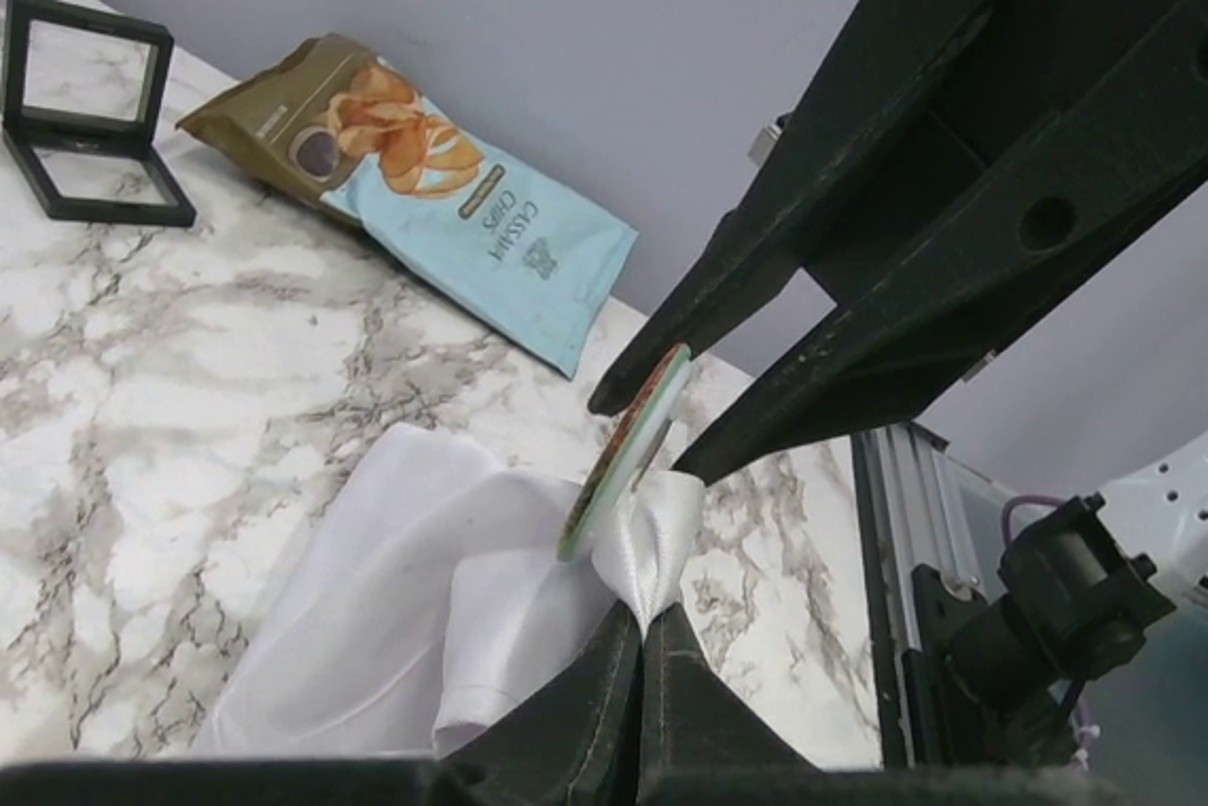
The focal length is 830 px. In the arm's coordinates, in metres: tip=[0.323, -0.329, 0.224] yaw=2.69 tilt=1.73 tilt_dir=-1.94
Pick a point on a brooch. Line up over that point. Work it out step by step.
Brooch: at (626, 452)
Where the gripper would land: (648, 619)
Gap right in the image: about -0.015 m
Gap up in the image: about 0.016 m
Image right, in the arm's axes = (cos(yaw), sin(yaw)) = (cos(2.69), sin(2.69)) = (-0.900, 0.436)
Image up, in the arm's axes = (-sin(yaw), cos(yaw)) = (-0.436, -0.900)
Move = gap right * image right + gap up * image up = -0.015 * (-0.900, 0.436) + 0.016 * (-0.436, -0.900) = (0.007, -0.021) m
New position = tip + move = (0.323, -0.329) + (0.007, -0.021) = (0.330, -0.350) m
Length of the move = sqrt(0.007^2 + (-0.021)^2) = 0.022 m
Lined up before the move (within 0.02 m)? 0.022 >= 0.02, so no
